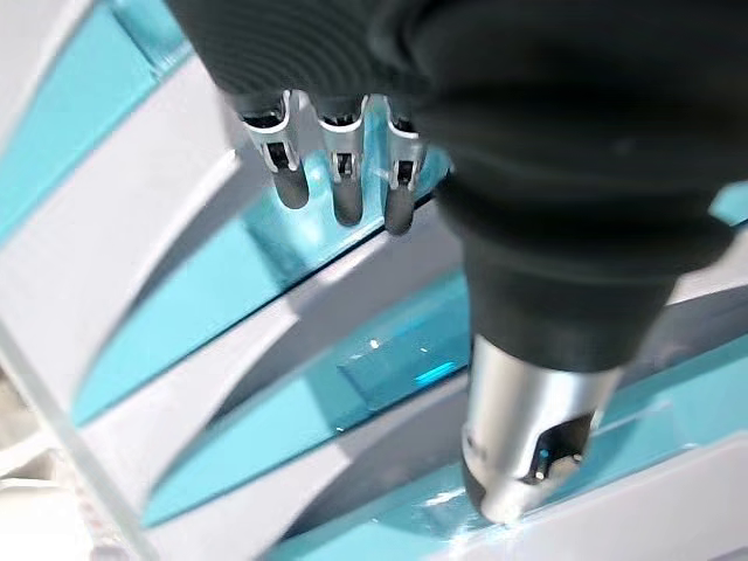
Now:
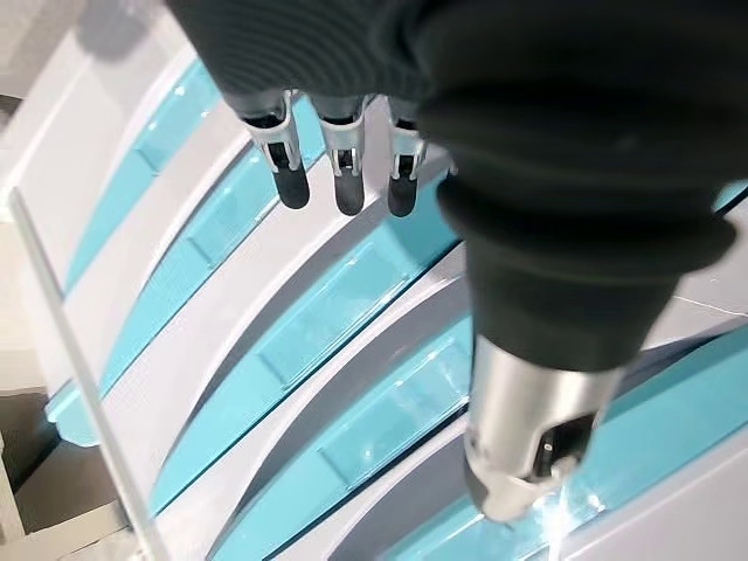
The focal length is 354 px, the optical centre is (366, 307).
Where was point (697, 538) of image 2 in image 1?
out of view
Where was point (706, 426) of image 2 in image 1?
out of view
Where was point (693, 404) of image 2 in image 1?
out of view
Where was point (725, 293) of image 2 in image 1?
out of view
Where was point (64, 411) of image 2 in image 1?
out of view
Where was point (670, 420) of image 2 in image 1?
out of view
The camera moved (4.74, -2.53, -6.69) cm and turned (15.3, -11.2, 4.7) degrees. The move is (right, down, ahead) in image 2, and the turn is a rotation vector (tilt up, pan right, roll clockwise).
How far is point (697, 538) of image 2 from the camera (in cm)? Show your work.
Match in image 1: out of view, so can't triangulate
Depth ≈ 14.5 cm
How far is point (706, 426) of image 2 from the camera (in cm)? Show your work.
Match in image 1: out of view, so can't triangulate
Depth ≈ 14.4 cm
